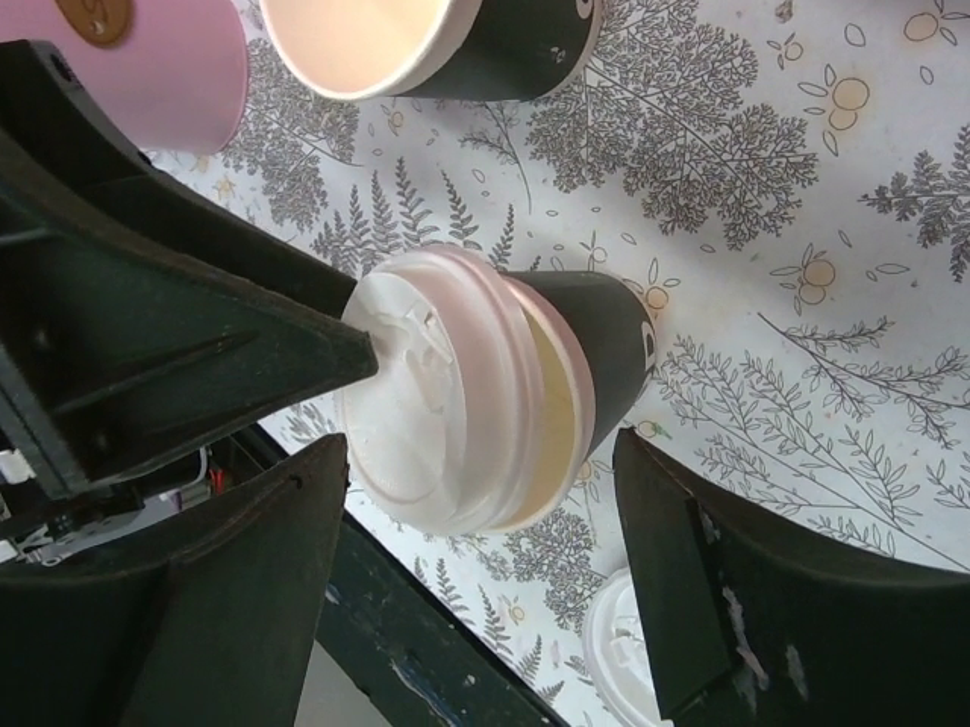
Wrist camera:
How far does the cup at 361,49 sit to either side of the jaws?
left by 4.3 cm
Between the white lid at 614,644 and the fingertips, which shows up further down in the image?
the white lid at 614,644
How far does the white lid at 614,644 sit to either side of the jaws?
right by 6.3 cm
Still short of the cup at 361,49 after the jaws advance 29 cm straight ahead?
no
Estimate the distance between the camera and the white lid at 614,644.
approximately 28.1 cm
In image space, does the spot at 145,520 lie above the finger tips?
no
